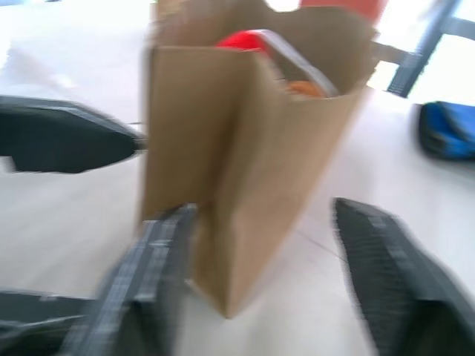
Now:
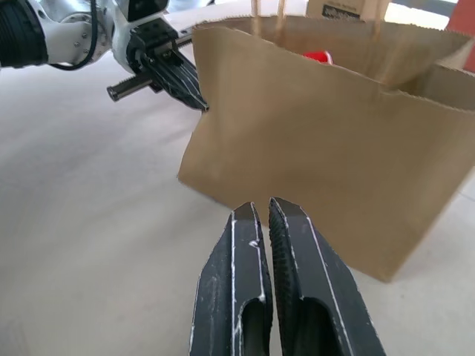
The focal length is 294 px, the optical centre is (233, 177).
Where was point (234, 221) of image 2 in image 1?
on the gripper
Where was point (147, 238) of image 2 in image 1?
out of view
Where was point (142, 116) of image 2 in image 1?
out of view
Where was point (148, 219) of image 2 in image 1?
out of view
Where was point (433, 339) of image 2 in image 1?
out of view
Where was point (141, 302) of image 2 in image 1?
out of view
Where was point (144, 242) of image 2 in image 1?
out of view
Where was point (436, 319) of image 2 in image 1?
out of view
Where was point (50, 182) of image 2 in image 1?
out of view
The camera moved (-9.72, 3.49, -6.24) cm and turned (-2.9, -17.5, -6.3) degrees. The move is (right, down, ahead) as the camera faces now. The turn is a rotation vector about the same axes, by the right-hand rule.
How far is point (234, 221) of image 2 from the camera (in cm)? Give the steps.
Same point in image 1: it moves with the camera, so can't triangulate
Depth ~ 7.8 cm
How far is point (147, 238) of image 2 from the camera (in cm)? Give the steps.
Same point in image 1: out of view, so can't triangulate
Depth ~ 23.0 cm
